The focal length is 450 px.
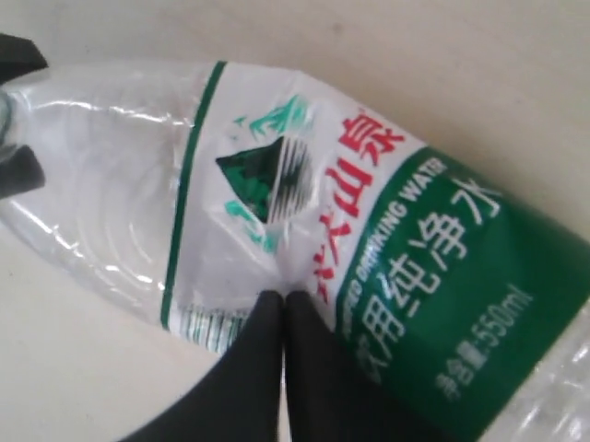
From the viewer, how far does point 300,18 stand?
4.64 inches

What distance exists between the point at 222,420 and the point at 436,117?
8.2 cm

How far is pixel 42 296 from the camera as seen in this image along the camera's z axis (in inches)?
8.09

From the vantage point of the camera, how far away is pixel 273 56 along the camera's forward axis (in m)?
0.124

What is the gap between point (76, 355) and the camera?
20.5 cm

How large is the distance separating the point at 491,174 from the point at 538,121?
15 mm

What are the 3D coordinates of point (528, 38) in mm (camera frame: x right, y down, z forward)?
(50, -34, 97)

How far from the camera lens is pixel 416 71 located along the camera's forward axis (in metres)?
0.109

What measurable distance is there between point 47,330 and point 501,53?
21.4 centimetres

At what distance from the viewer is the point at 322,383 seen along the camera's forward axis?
75 mm

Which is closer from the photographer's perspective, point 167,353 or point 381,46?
point 381,46

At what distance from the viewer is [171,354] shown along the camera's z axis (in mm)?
176

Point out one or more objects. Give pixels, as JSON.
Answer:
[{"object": "white-and-green label", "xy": [369, 239]}, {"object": "flattened bottle wall", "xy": [277, 262]}]

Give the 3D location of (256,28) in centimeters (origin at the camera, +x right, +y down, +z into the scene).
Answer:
(-1.0, -4.7, 12.4)

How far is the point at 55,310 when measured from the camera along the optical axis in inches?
8.02

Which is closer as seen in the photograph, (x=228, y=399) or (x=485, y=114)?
(x=228, y=399)

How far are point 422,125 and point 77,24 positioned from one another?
11.9 cm
